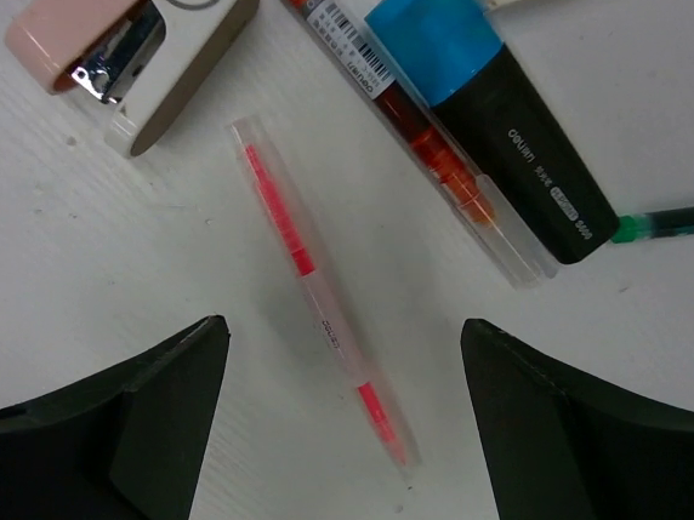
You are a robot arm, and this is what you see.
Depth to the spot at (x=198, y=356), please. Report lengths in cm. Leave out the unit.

12.2

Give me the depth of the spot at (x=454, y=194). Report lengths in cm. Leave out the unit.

15.4

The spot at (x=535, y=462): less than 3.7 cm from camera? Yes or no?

No

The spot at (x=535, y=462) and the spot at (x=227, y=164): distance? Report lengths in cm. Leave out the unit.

12.0

